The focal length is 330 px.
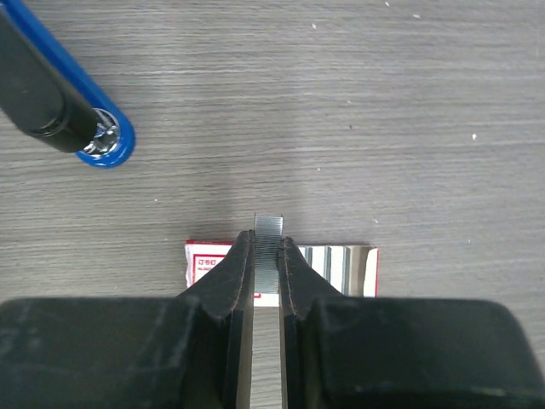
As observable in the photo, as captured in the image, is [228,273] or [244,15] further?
[244,15]

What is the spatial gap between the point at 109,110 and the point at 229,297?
16.6 centimetres

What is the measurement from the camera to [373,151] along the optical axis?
224mm

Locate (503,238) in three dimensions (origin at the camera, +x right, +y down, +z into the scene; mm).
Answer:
(165, 24, 236)

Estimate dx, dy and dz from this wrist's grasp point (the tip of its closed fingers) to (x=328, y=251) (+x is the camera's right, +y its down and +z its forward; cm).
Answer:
(3.9, 1.4, 7.2)

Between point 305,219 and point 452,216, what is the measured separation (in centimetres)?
10.5

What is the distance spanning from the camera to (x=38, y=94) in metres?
0.142

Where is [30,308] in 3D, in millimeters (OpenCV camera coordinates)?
(-25, 10, 33)

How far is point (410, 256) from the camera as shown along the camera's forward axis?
9.04 inches

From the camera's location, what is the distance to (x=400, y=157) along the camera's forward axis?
0.741ft

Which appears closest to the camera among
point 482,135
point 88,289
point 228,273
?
point 228,273

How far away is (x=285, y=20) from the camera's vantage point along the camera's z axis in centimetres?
21.4

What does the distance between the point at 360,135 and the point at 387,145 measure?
0.066 feet

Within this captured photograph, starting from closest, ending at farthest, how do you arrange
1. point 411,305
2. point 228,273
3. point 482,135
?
1. point 411,305
2. point 228,273
3. point 482,135

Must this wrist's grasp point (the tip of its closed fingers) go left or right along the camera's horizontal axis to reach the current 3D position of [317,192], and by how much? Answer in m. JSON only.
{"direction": "right", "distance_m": 0.031}

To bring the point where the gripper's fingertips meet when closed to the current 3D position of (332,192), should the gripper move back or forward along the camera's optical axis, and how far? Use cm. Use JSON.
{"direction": "forward", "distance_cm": 7.3}

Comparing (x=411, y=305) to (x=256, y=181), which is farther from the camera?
(x=256, y=181)

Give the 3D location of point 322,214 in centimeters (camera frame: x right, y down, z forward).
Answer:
(3.2, 0.7, 22.2)

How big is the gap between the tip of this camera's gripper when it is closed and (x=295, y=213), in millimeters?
74

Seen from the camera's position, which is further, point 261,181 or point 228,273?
point 261,181

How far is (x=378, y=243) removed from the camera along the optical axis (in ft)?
0.745

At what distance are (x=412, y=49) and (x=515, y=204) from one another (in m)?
0.131

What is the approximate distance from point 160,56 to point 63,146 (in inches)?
3.46

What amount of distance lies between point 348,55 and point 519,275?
0.651ft

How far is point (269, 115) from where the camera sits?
8.50 inches

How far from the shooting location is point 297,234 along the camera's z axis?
221 mm

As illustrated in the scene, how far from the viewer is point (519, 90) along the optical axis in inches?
9.15
